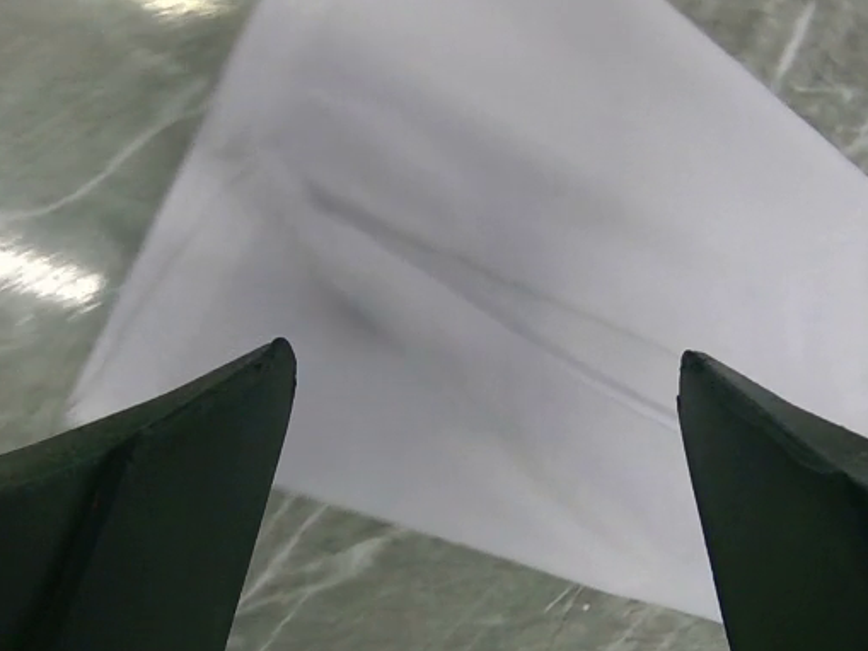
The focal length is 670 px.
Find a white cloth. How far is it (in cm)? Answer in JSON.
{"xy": [476, 176], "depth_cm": 23.1}
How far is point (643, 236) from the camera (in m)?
0.27
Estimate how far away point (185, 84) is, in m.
0.19
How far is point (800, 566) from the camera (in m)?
0.09
